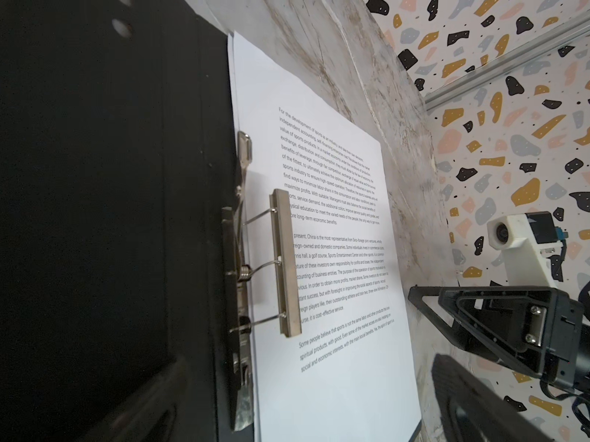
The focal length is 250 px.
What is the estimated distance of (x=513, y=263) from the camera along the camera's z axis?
23.6 cm

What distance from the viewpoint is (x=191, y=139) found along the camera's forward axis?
124 millimetres

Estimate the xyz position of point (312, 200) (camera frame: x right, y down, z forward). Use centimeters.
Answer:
(1.4, -1.4, 18.6)

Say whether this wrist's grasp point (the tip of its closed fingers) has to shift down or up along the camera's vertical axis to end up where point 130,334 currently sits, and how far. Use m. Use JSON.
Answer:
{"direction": "up", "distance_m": 0.017}

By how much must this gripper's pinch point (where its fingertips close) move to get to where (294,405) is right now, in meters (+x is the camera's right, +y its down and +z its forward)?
(-0.005, 0.041, 0.042)

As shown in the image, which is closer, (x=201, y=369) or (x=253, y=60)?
(x=201, y=369)

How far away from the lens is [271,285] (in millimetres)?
140

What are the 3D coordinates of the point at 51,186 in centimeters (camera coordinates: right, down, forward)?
(-7.7, -1.0, 8.4)

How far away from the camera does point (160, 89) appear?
11.8cm

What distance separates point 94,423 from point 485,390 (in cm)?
12.0

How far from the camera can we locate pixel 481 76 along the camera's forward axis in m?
0.57

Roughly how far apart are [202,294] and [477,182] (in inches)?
26.84

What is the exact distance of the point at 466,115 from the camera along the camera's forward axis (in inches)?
23.77

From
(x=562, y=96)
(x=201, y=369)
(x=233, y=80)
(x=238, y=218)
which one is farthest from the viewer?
(x=562, y=96)

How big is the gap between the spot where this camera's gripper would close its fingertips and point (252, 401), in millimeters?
45

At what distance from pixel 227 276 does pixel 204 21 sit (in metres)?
0.13

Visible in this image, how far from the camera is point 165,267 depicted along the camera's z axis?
10.3 cm

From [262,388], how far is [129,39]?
6.31 inches

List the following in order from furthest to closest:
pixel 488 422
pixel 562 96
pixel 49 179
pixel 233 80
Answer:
pixel 562 96, pixel 233 80, pixel 49 179, pixel 488 422

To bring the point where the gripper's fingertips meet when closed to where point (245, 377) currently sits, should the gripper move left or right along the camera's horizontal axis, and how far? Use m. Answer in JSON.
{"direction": "left", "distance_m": 0.028}

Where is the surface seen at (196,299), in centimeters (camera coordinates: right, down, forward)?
(-4.3, 3.2, 10.9)

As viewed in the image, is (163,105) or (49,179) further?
(163,105)

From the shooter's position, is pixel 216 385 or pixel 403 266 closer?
pixel 216 385

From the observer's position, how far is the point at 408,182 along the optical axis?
38.4cm

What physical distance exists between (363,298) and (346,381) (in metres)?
0.07

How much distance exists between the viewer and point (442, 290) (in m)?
0.20

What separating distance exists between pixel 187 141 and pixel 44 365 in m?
0.09
